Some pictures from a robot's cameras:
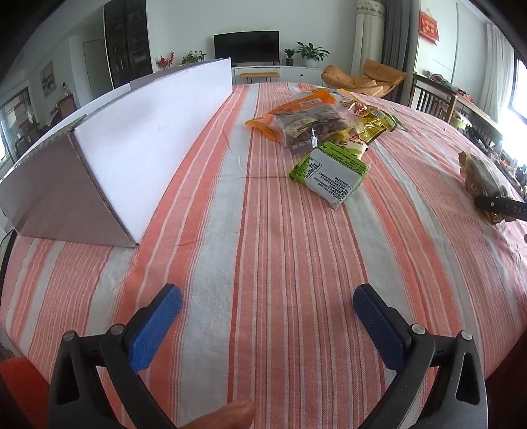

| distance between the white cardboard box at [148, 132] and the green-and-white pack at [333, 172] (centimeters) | 15.9 |
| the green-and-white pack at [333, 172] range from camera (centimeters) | 16.4 |
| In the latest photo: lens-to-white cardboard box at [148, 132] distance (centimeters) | 13.2 |
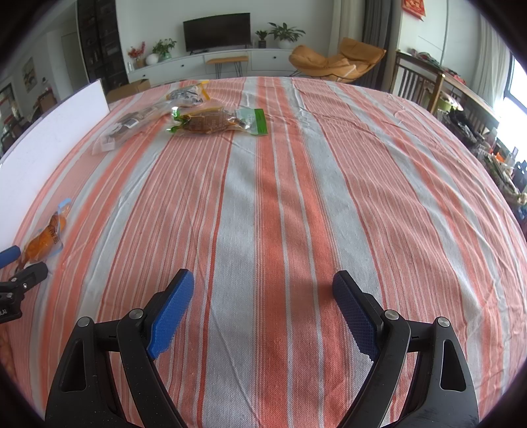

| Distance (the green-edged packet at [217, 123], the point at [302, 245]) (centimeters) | 17.2 |
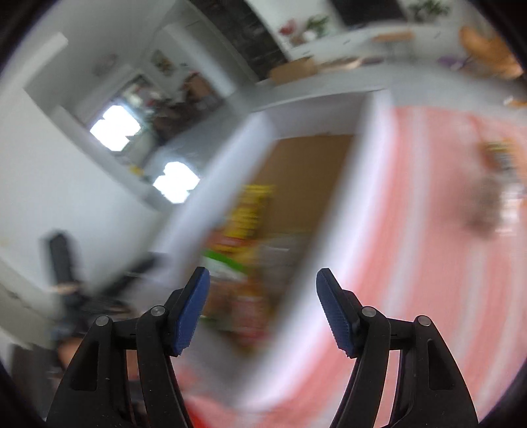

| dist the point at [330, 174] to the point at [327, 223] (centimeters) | 9.9 |
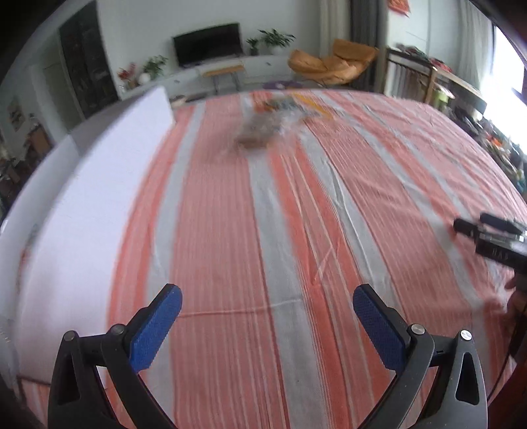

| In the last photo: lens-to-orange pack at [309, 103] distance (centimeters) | 30.4 |
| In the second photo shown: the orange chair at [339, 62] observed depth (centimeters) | 114.0 |
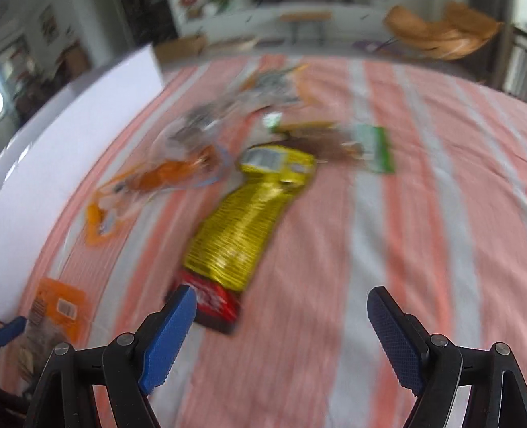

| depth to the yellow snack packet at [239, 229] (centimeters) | 17.5 |
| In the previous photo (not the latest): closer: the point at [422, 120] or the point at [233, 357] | point at [233, 357] |
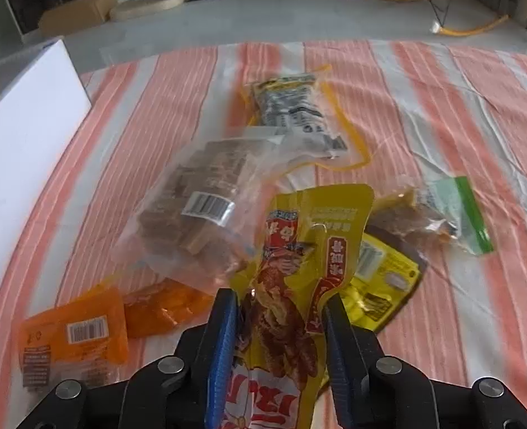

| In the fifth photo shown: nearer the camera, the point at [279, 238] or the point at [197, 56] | point at [279, 238] |
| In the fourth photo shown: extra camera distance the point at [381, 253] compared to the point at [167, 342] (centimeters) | 3.2 |
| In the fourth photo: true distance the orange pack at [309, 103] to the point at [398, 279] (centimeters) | 30.9 |
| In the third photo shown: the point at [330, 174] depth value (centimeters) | 32.9 |
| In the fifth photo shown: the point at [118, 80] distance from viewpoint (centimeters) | 30.7 |
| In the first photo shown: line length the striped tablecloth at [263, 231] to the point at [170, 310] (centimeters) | 8.2 |
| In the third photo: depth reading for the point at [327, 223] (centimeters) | 28.0 |
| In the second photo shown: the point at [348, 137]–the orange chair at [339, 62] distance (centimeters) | 151.7 |
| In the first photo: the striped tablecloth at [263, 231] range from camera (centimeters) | 14.4 |
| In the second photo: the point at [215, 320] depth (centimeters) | 10.3 |
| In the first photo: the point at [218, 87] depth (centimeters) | 31.4 |
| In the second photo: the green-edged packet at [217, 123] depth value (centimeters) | 21.5 |
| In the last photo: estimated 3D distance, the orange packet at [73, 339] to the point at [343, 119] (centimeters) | 24.9 |
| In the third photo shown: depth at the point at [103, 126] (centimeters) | 302.0 |
